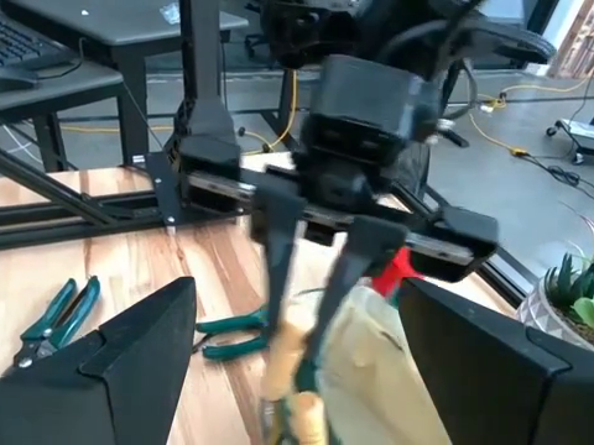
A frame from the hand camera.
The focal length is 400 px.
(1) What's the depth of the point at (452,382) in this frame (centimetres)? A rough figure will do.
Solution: Close to 9 centimetres.
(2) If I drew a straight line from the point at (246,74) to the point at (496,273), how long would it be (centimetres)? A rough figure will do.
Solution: Around 363 centimetres, point to point.
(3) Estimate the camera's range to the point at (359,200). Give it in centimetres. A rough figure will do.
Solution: 23 centimetres.
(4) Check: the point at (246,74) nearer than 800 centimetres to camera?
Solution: yep
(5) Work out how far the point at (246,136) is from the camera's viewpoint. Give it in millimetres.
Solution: The camera is 2844 millimetres from the point at (246,136).
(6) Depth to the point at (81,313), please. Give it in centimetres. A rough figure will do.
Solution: The depth is 43 centimetres.
